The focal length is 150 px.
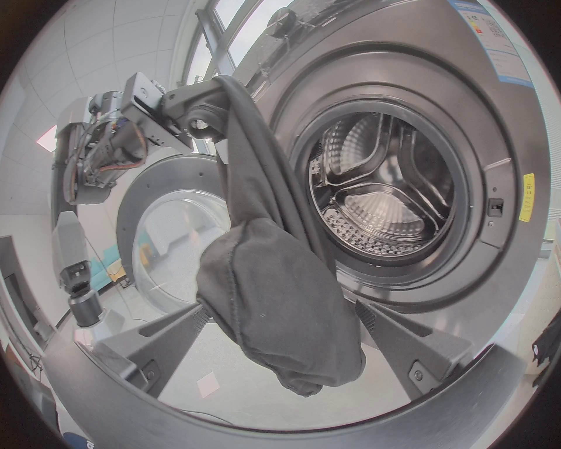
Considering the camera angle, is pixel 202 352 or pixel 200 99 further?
pixel 202 352

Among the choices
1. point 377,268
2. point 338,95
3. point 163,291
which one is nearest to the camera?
point 338,95

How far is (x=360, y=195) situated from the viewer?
508mm

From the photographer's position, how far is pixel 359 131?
408 millimetres

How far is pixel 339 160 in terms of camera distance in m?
0.510

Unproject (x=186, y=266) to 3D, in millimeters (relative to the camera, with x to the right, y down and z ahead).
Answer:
(-230, 104, 323)

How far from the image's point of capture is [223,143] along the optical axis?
134mm

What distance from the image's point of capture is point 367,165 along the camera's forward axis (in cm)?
42.4

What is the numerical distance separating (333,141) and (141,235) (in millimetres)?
648

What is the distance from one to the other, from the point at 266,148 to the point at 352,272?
11.55 inches

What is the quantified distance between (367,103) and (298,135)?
0.414 ft

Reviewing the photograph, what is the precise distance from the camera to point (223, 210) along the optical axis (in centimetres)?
31.5

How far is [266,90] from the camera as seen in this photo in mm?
224

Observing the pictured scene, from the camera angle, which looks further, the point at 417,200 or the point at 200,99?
the point at 417,200

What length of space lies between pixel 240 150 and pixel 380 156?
441 mm

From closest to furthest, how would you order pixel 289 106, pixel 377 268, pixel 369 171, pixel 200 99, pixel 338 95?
pixel 200 99 < pixel 338 95 < pixel 289 106 < pixel 377 268 < pixel 369 171

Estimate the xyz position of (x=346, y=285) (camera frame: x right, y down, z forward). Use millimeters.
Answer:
(150, 144, 320)

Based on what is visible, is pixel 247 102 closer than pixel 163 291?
Yes

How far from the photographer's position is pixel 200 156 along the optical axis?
28.5 cm

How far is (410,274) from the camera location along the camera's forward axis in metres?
0.195

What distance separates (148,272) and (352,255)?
51.9cm

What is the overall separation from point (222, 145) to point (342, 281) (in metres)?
0.349

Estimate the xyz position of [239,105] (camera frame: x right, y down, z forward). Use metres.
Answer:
(-0.035, -0.099, 0.105)
